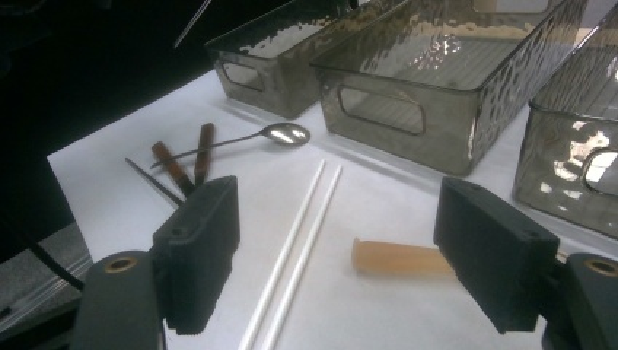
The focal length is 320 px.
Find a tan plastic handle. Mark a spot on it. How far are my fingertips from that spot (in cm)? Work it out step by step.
Where the fingertips would meet: pixel (333, 194), depth: about 11.2 cm
Tan plastic handle: pixel (378, 257), depth: about 19.9 cm
Ahead = object depth - fingertip depth = 19.9 - 11.2 = 8.7 cm
Right of the fingertips: about 3.5 cm
Down from the fingertips: about 4.5 cm
Straight-line distance = sqrt(ahead^2 + right^2 + down^2) = sqrt(8.7^2 + 3.5^2 + 4.5^2) = 10.4 cm
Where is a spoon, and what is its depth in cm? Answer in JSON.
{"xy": [286, 133], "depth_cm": 34.6}
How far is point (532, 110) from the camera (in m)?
0.176
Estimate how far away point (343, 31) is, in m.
0.376
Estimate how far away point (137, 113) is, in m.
0.493
